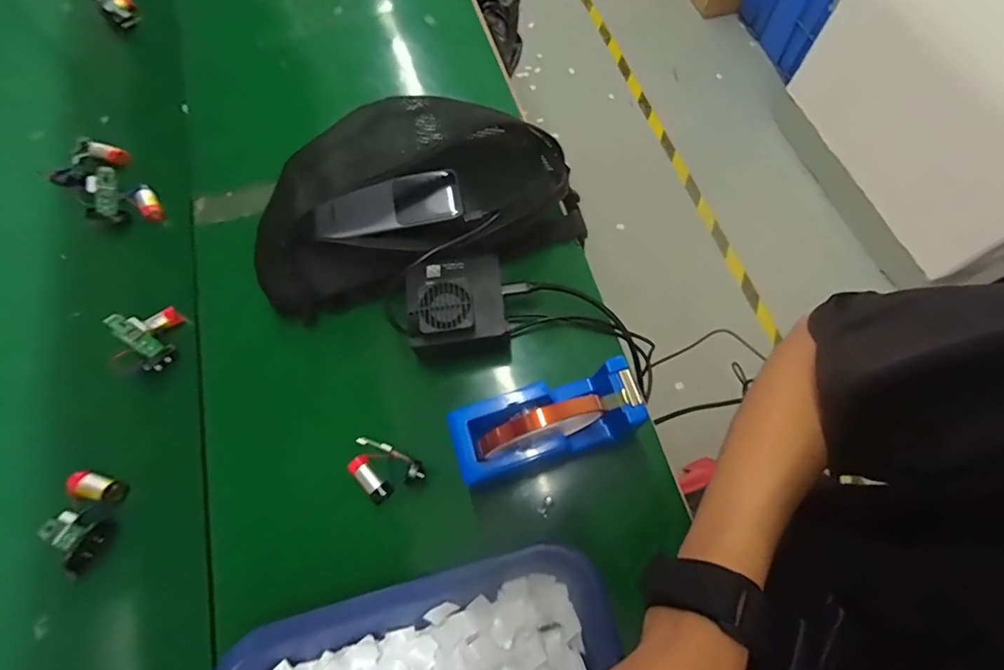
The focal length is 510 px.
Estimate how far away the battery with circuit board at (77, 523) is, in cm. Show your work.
Edges: (116, 479), (65, 570)
Physical size ≈ 7.6 cm
Size in the image = √((116 - 65)² + (570 - 479)²) = 104 px
Depth = focal length · physical size / size in the image = 510 · 7.6 / 104 = 37.3 cm
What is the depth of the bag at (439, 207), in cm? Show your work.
Edges: (256, 242), (564, 152)
Physical size ≈ 29.0 cm
Size in the image = √((564 - 256)² + (242 - 152)²) = 321 px
Depth = focal length · physical size / size in the image = 510 · 29.0 / 321 = 46.1 cm
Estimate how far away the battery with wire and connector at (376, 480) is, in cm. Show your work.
Edges: (347, 467), (426, 476)
Physical size ≈ 6.1 cm
Size in the image = √((426 - 347)² + (476 - 467)²) = 80 px
Depth = focal length · physical size / size in the image = 510 · 6.1 / 80 = 38.9 cm
